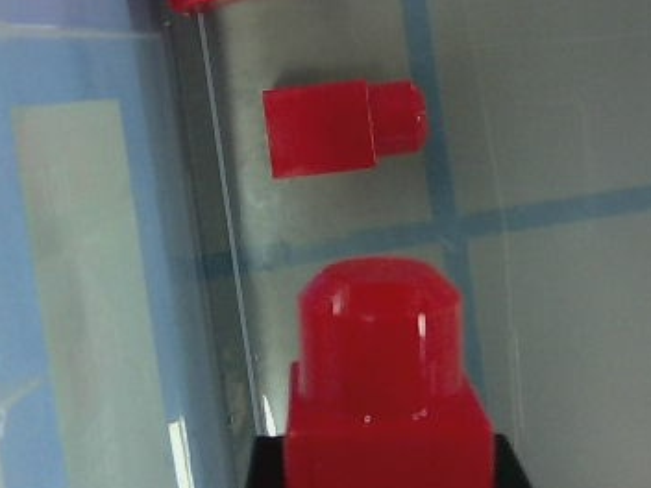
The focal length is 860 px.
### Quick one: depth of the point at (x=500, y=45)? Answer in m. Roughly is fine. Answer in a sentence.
The depth is 0.33 metres.

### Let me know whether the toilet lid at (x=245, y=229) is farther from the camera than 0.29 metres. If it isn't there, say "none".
none

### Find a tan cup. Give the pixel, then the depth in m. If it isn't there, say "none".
none

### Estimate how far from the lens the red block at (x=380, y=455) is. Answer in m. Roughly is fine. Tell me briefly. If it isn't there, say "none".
Looks like 0.13 metres.

